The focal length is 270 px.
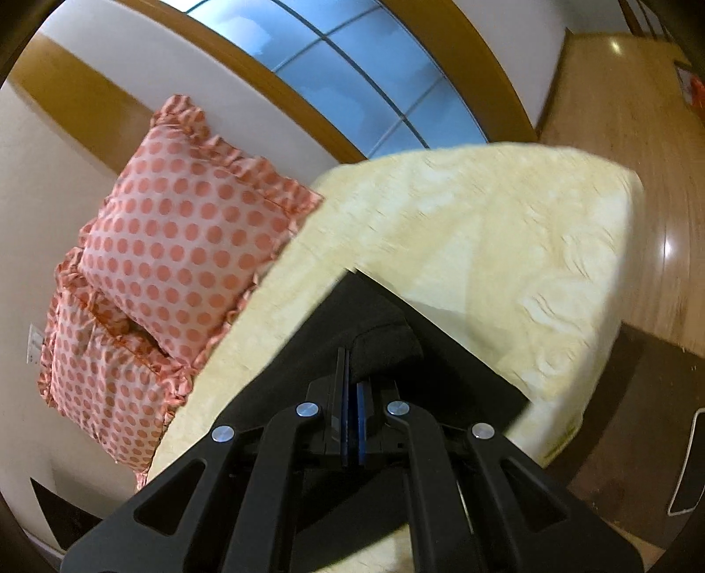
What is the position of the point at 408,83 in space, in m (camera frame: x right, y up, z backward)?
(0.269, 0.971, -1.001)

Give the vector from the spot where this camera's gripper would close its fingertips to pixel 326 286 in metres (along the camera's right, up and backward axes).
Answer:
(-0.027, 0.038, -0.152)

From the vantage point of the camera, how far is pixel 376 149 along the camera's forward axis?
1.05 meters

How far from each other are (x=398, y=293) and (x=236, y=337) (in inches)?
11.90

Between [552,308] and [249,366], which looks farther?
[249,366]

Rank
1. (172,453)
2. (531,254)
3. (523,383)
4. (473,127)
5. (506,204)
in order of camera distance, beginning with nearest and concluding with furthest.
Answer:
(523,383)
(531,254)
(506,204)
(172,453)
(473,127)

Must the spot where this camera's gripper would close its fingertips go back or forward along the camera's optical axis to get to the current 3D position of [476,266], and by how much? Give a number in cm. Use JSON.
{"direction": "forward", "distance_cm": 3.4}

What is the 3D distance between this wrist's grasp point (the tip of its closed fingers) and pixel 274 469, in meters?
0.08

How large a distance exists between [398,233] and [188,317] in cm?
40.6

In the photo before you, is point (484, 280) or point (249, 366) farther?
point (249, 366)

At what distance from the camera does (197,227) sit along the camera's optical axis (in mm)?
403

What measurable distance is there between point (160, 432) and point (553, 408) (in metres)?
0.77

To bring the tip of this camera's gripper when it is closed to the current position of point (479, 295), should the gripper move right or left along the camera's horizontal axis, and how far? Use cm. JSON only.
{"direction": "right", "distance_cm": 7.5}

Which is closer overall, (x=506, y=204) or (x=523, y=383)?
(x=523, y=383)

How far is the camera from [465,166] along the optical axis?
0.730 ft

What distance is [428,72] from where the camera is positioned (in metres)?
1.02

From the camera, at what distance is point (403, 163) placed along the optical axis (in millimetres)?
309

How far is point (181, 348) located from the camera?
45.2 centimetres

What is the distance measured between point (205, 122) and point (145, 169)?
184 millimetres

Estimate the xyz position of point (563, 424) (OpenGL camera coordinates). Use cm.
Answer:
(9.5, -6.2, -8.3)

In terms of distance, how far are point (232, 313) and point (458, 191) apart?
40.3 centimetres

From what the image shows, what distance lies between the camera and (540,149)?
159mm

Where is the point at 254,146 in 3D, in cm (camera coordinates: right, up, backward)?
(-23.4, 33.6, -55.5)

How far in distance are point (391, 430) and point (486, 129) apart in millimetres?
1676

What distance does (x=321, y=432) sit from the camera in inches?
2.77

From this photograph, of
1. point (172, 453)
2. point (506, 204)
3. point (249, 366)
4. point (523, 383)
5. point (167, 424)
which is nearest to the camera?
point (523, 383)

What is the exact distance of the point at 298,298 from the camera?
1.031 ft
